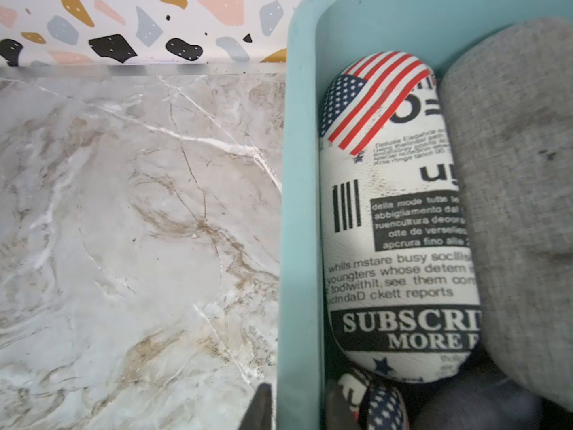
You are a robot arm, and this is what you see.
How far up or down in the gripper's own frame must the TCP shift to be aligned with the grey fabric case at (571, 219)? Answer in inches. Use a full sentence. The up/down offset of the grey fabric case at (571, 219) from the tool axis, in the tool frame, is 2.0 in up.
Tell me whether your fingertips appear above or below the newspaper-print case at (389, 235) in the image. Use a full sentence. In the image, the fingertips are below the newspaper-print case at (389, 235).
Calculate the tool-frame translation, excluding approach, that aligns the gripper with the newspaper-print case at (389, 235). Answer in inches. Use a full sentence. The alignment correction needed for the newspaper-print case at (389, 235) in the end effector's frame is 1.4 in right and 1.6 in up.
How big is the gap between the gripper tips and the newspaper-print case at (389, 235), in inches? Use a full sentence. The newspaper-print case at (389, 235) sits 2.6 in from the gripper's fingertips.
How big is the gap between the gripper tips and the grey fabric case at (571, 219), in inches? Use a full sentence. The grey fabric case at (571, 219) sits 4.4 in from the gripper's fingertips.
